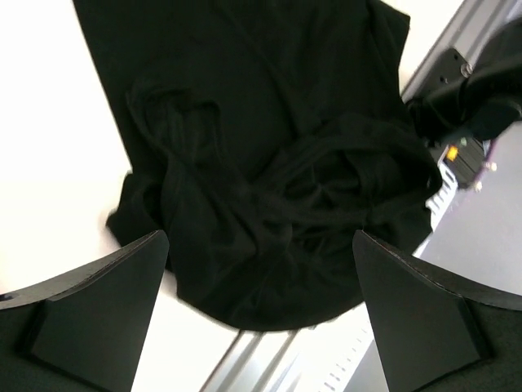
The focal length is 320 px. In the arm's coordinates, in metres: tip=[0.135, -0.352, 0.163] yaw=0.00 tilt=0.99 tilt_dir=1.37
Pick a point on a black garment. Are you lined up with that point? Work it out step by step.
Black garment: at (272, 144)
Going straight down, the gripper lands at: (221, 232)
Gap right in the image ≈ 0.057 m
Gap up in the image ≈ 0.083 m
Image right, in the arm's axes = (cos(yaw), sin(yaw)) = (cos(0.00), sin(0.00)) = (1.000, 0.000)
Image up, in the arm's axes = (-sin(yaw), cos(yaw)) = (0.000, 1.000)
Move = gap right × image right + gap up × image up = 0.057 × (1.000, 0.000) + 0.083 × (0.000, 1.000) = (0.057, 0.083) m
New position = tip + move = (0.135, -0.352) + (0.057, 0.083) = (0.192, -0.269) m
Length of the move = √(0.057² + 0.083²) = 0.101 m
Lined up (within 0.02 m)? 0.101 ≥ 0.02, so no
